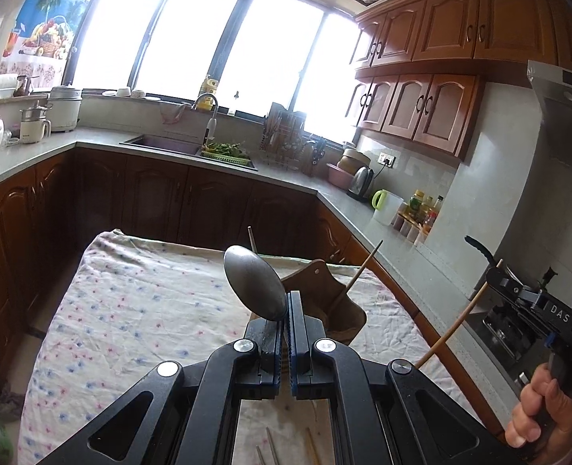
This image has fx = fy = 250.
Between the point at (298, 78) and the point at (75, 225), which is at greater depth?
The point at (298, 78)
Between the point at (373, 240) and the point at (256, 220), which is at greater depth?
The point at (256, 220)
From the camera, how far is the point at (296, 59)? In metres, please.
1.64 metres
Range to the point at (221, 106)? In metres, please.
1.60 metres
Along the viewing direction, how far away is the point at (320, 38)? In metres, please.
1.58 metres
